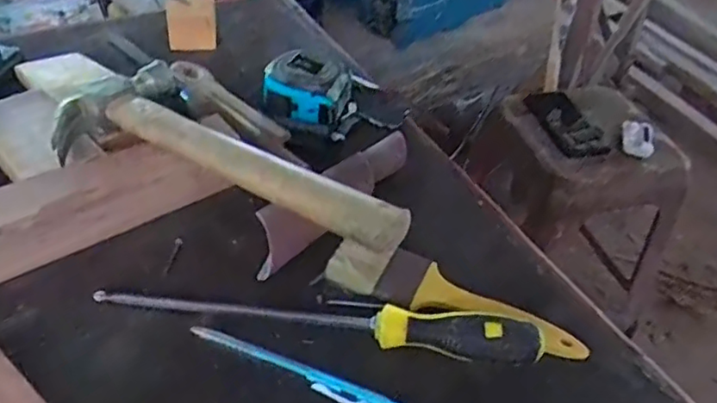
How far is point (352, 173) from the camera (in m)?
0.468
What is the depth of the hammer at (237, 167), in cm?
46.3
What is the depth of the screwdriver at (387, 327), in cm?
40.8
